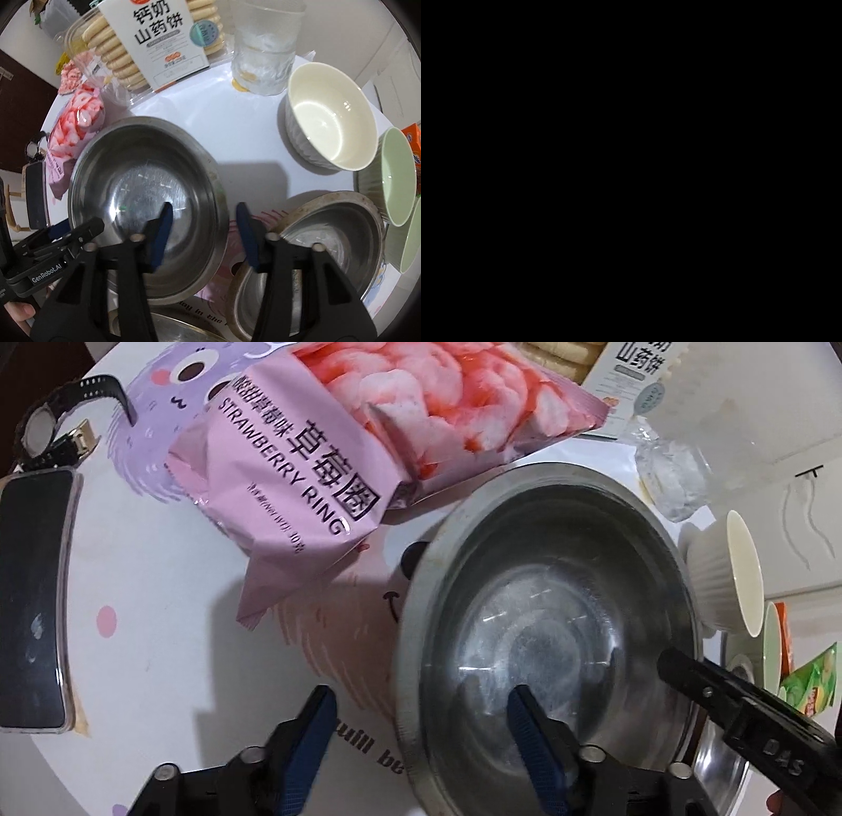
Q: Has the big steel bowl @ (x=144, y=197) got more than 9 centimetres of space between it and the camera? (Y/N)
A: Y
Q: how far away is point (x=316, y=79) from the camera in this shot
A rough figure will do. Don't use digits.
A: thirteen centimetres
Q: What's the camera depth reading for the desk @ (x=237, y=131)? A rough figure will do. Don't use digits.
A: seventeen centimetres
